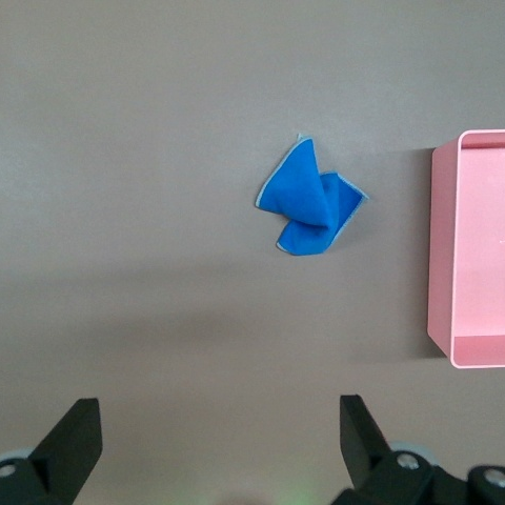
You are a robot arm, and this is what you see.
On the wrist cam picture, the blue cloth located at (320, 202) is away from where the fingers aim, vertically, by 3.3 in up.
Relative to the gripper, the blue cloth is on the right.
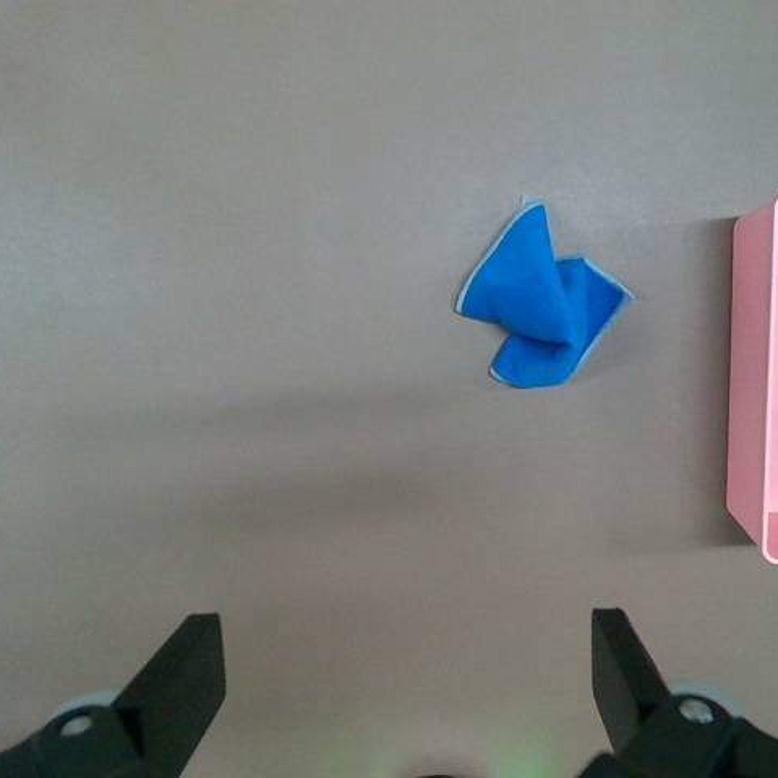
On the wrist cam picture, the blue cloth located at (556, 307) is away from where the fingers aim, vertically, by 3.5 in up.
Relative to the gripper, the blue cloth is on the right.
